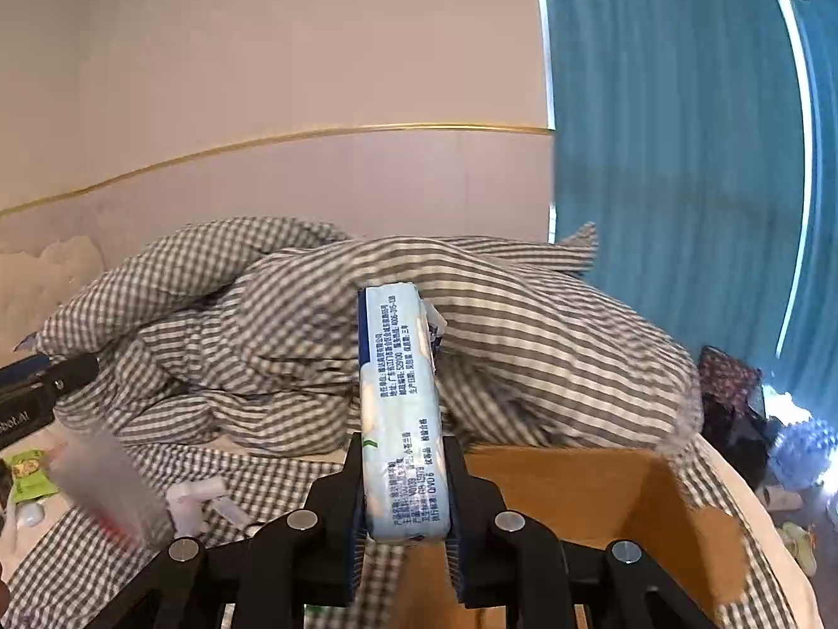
<question>The cardboard box at pixel [595, 498] is fixed in place; which horizontal direction should the light blue printed pack be shifted to reach it?</question>
<answer>right</answer>
<question>Relative to the light blue printed pack, is the cardboard box at pixel [595, 498] farther from or closer to the camera?</question>
<answer>farther</answer>
<question>Quick check: is the light blue printed pack more than 30 millimetres wide?</question>
<answer>no</answer>
